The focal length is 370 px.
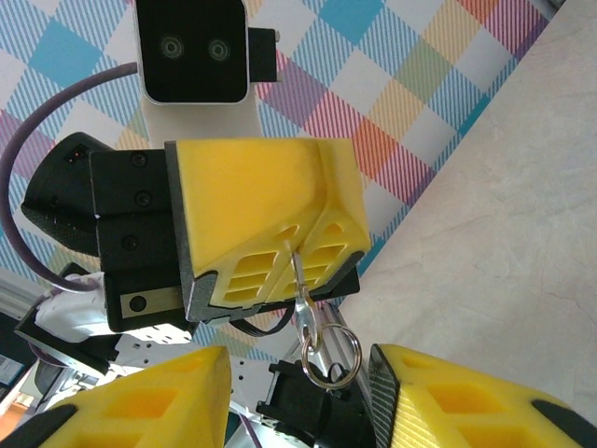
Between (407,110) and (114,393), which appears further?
(407,110)

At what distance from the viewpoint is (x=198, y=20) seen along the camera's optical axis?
14.4cm

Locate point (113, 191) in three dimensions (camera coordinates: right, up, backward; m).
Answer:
(-0.065, 0.012, -0.132)

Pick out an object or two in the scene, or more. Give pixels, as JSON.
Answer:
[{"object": "split ring", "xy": [332, 353]}]

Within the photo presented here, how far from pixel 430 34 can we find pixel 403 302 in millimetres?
497

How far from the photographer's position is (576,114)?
46.9 centimetres

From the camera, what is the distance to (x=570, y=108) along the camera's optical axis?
1.581ft

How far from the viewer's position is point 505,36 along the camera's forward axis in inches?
27.49

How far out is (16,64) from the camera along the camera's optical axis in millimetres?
588

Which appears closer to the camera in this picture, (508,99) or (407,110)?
(508,99)

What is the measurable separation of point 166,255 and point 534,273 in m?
0.405

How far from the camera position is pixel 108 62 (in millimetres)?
606

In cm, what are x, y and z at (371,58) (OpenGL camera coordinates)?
(14.4, 30.9, -67.5)

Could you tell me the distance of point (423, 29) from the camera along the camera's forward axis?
67.4 centimetres

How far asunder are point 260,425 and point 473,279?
1.066 ft

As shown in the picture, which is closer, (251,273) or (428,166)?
(251,273)

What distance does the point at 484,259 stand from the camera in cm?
46.9

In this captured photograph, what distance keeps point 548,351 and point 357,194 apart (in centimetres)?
35.4
